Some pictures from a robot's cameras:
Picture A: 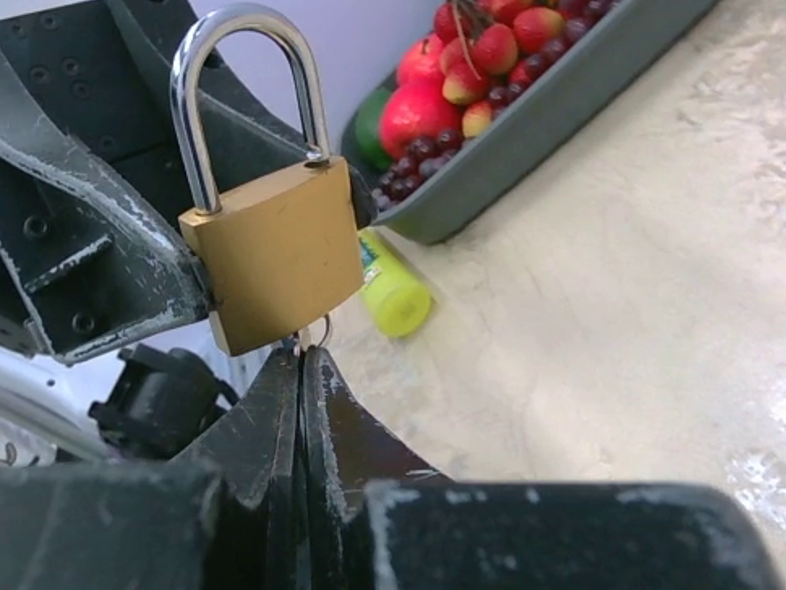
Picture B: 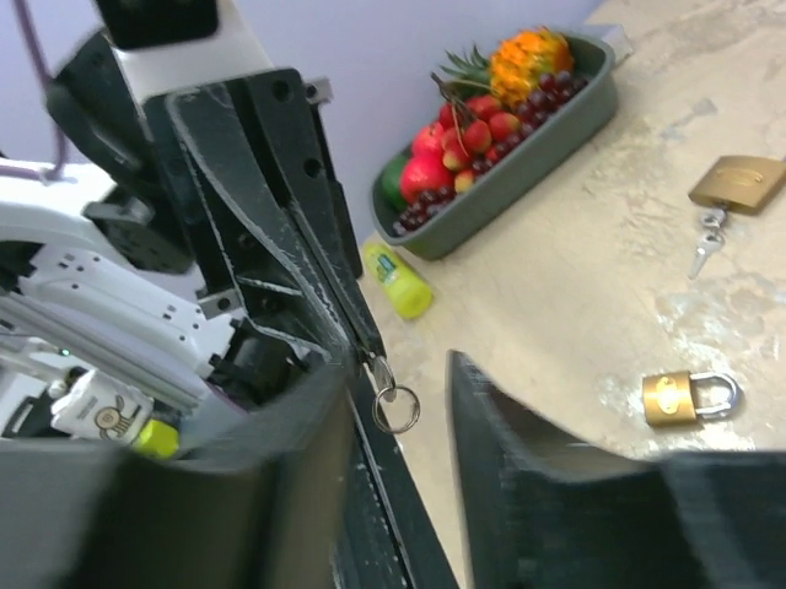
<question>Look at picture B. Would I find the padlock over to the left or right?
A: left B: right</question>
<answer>B</answer>
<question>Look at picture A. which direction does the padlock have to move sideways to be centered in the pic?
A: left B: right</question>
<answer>B</answer>
